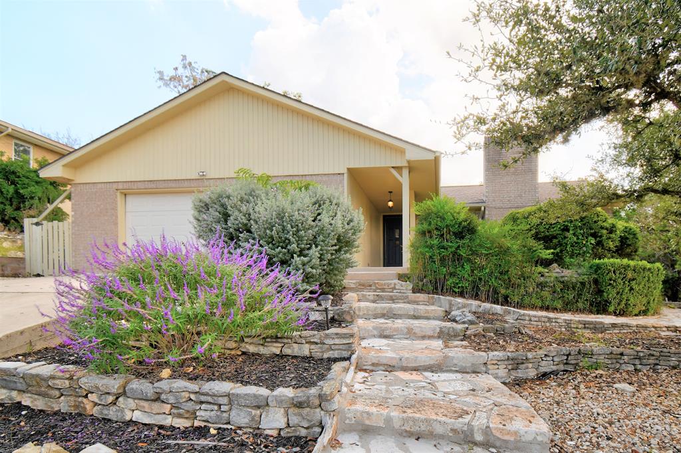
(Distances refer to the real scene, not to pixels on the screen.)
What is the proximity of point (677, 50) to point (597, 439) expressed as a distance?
3.44 metres

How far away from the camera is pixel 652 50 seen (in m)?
3.23

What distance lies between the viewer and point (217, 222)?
4.45 meters

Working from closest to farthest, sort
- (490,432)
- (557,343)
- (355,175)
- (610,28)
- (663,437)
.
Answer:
(490,432) < (663,437) < (610,28) < (557,343) < (355,175)

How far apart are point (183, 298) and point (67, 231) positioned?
8.23 meters

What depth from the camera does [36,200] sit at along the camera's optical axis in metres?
11.6

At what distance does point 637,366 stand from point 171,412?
481 centimetres

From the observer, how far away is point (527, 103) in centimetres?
414

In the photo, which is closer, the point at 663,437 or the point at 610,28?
the point at 663,437

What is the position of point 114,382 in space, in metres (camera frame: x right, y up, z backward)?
(-1.54, -1.06, -2.43)

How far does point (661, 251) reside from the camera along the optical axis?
721 centimetres

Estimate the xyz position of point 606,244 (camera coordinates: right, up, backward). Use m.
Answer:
(5.16, -0.36, -6.91)

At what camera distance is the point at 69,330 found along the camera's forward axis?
2.72 meters

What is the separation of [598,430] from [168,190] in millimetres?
8524

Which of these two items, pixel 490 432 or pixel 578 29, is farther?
pixel 578 29

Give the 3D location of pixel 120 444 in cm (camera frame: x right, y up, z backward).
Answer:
(-133, -132, -215)

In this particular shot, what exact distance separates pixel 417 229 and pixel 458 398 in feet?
10.6

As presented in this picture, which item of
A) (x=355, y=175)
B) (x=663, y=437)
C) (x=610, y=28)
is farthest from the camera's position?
(x=355, y=175)

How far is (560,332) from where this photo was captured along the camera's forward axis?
15.5ft

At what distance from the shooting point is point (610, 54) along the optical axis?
326cm

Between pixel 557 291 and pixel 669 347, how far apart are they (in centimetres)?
150

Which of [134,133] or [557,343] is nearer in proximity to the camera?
[557,343]

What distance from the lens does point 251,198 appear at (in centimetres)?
446
